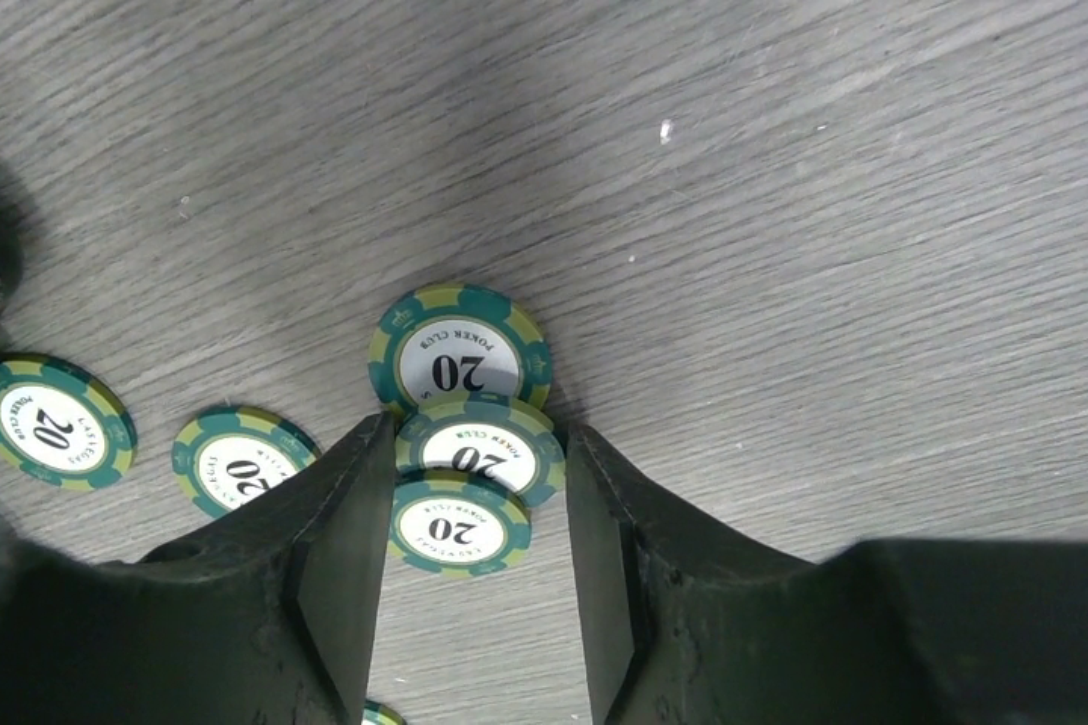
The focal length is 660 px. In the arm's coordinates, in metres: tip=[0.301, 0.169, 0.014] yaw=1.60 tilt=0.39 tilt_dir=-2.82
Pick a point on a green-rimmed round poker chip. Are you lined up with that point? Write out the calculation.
Green-rimmed round poker chip: pixel (458, 520)
Going straight down, the gripper lands at: (478, 438)
Error right in the picture: about -0.004 m
Error up in the picture: about -0.021 m
Picture right, in the arm's axes = (cos(yaw), sin(yaw)) = (cos(1.60), sin(1.60)) = (-0.029, 1.000)
Picture up, in the arm's axes = (-sin(yaw), cos(yaw)) = (-1.000, -0.029)
Move = error right * picture right + error up * picture up = -0.004 * (-0.029, 1.000) + (-0.021) * (-1.000, -0.029) = (0.021, -0.003) m
Target = tip + move = (0.301, 0.169) + (0.021, -0.003) = (0.322, 0.166) m
Length of the move = sqrt(0.021^2 + (-0.003)^2) = 0.021 m
Lined up (within 0.02 m)? 0.021 >= 0.02, so no
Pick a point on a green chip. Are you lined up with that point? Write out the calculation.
Green chip: pixel (241, 449)
Going straight down, the gripper lands at: (478, 438)
Error right in the picture: about -0.058 m
Error up in the picture: about -0.007 m
Picture right, in the arm's axes = (cos(yaw), sin(yaw)) = (cos(1.60), sin(1.60)) = (-0.029, 1.000)
Picture up, in the arm's axes = (-sin(yaw), cos(yaw)) = (-1.000, -0.029)
Move = error right * picture right + error up * picture up = -0.058 * (-0.029, 1.000) + (-0.007) * (-1.000, -0.029) = (0.009, -0.058) m
Target = tip + move = (0.301, 0.169) + (0.009, -0.058) = (0.310, 0.111) m
Length of the move = sqrt(0.009^2 + (-0.058)^2) = 0.059 m
Lined up (within 0.02 m)? 0.059 >= 0.02, so no
